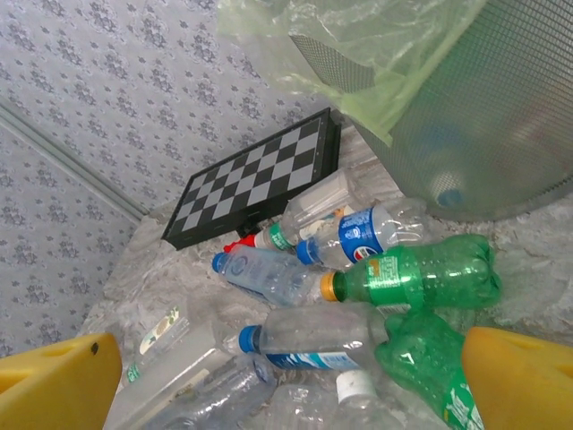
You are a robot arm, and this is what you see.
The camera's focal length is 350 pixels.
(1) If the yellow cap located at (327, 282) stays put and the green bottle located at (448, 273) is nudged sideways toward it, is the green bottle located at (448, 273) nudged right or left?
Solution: Left
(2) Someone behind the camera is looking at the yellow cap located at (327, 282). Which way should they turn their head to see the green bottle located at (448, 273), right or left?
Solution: Right
